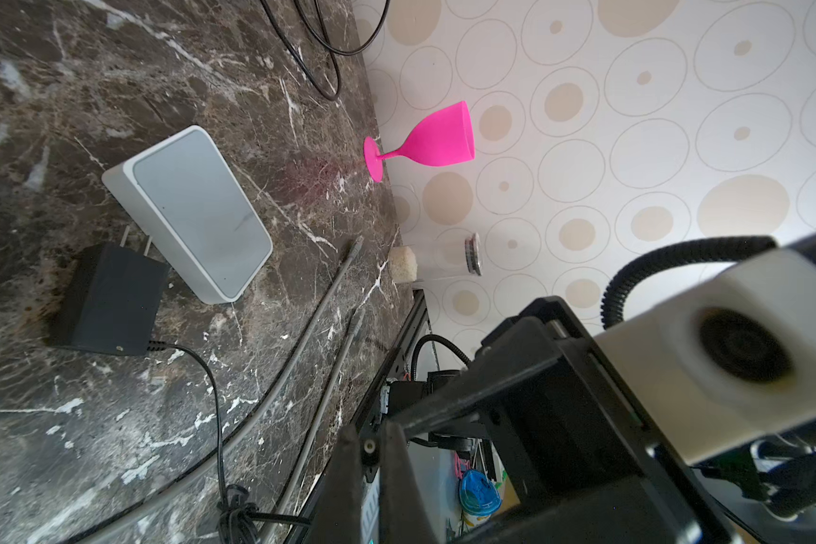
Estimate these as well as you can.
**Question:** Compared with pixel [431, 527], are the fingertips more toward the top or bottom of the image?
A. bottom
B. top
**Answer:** B

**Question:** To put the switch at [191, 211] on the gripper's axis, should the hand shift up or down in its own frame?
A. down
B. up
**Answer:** B

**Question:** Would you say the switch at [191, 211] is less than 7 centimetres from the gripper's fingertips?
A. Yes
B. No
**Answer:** B

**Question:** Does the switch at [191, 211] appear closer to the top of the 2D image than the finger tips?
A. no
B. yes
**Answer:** B

